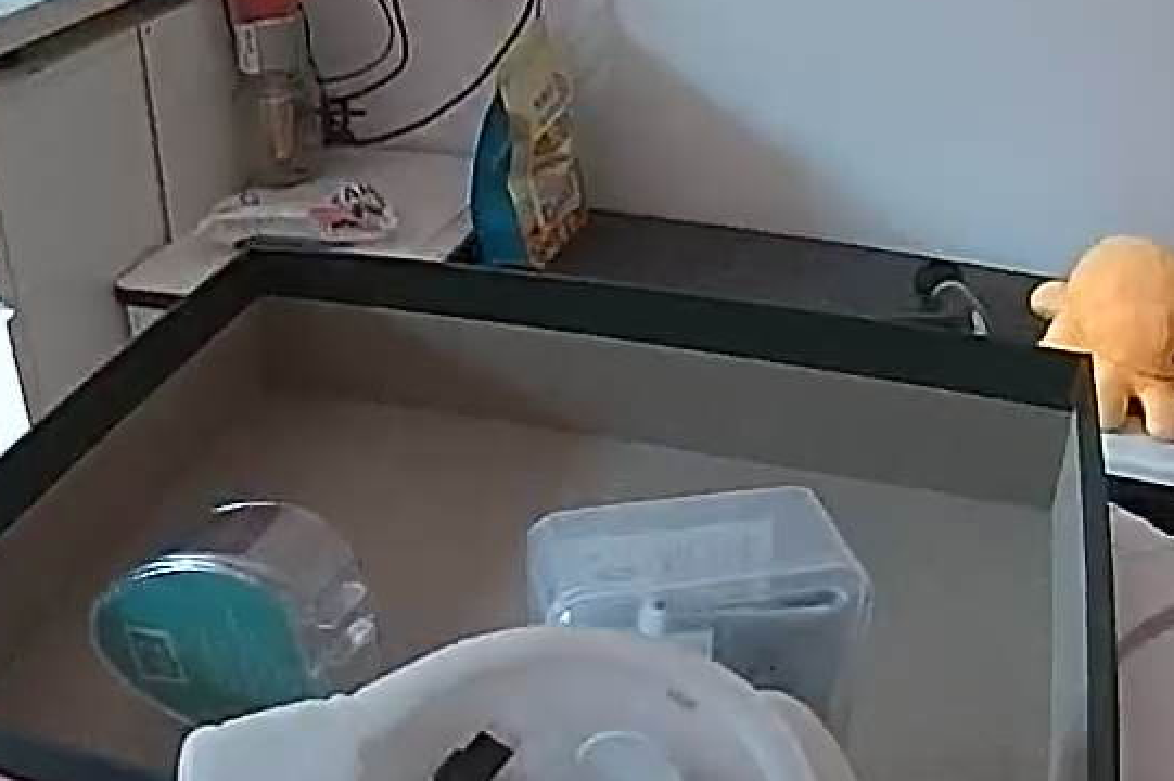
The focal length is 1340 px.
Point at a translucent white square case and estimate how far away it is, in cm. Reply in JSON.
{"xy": [704, 584], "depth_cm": 23.1}
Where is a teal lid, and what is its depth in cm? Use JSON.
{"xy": [237, 628], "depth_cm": 29.9}
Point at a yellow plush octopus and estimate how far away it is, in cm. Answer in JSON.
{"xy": [1149, 335], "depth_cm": 103.3}
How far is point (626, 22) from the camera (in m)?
1.36
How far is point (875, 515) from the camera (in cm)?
40.1
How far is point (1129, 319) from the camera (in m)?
1.04
